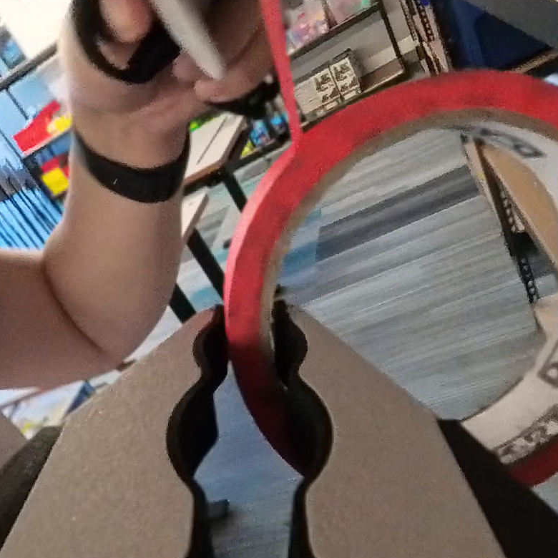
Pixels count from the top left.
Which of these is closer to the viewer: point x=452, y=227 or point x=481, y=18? point x=481, y=18
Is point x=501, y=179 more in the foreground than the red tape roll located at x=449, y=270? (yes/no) Yes
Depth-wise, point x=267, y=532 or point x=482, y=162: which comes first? point x=267, y=532
